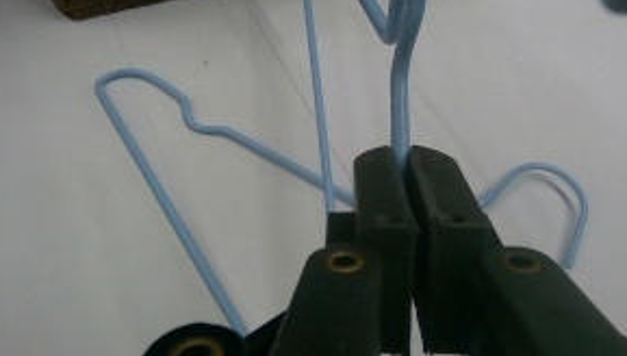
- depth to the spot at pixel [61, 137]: 0.28 m
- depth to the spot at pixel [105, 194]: 0.26 m
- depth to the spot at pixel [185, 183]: 0.27 m
